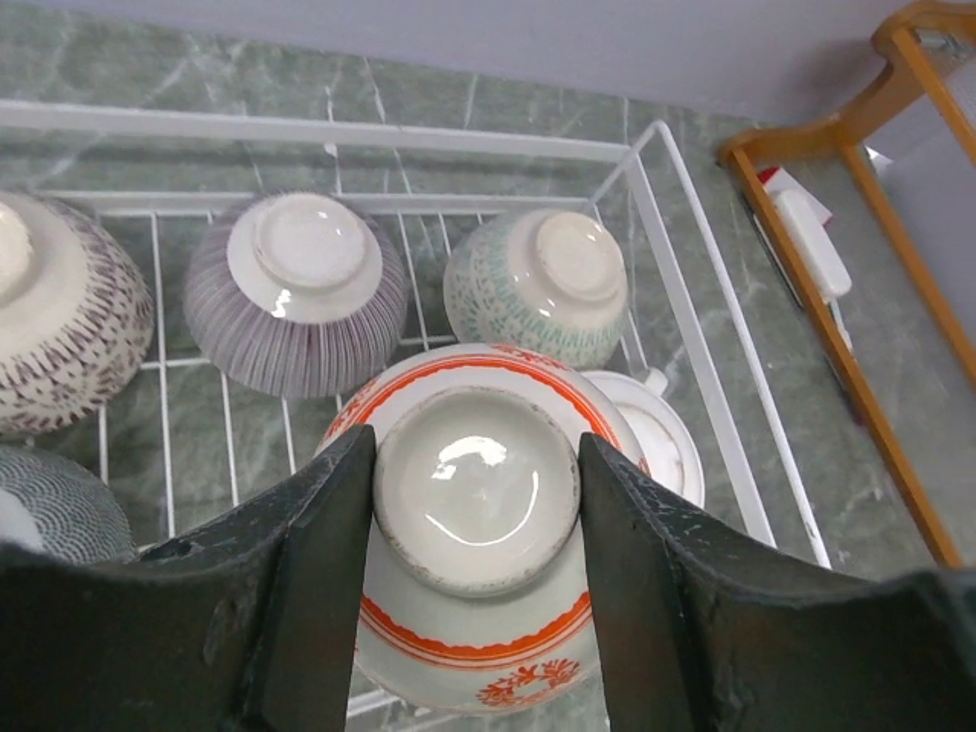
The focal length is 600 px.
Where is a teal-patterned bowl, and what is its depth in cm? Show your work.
Pixel: (537, 281)
Opposite edges: (449, 261), (626, 302)
Span in pixels = sqrt((626 - 449)**2 + (302 - 261)**2) = 182 px
Physical span ~ 10.2 cm
Distance from the camera = focal length * physical span / span in pixels = 600 * 10.2 / 182 = 33.6 cm
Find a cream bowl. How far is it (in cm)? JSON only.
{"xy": [476, 621], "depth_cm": 14.1}
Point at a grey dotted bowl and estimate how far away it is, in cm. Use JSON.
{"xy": [58, 511], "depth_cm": 21.3}
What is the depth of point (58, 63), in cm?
36.6
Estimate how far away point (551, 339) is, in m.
0.314
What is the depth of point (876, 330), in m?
0.550
